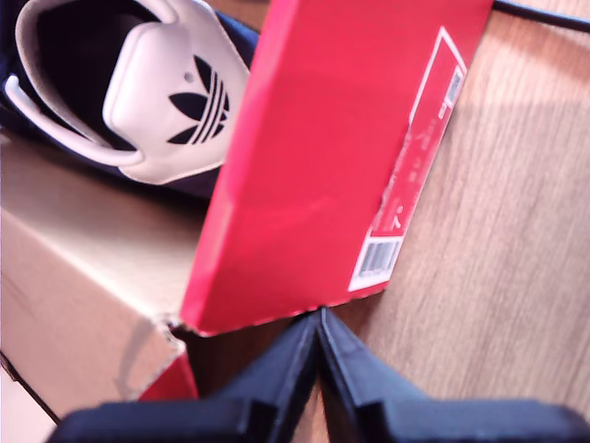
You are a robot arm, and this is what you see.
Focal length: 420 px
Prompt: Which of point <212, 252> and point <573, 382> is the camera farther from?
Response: point <573, 382>

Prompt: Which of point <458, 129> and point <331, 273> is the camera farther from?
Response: point <458, 129>

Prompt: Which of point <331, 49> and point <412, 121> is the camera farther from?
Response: point <412, 121>

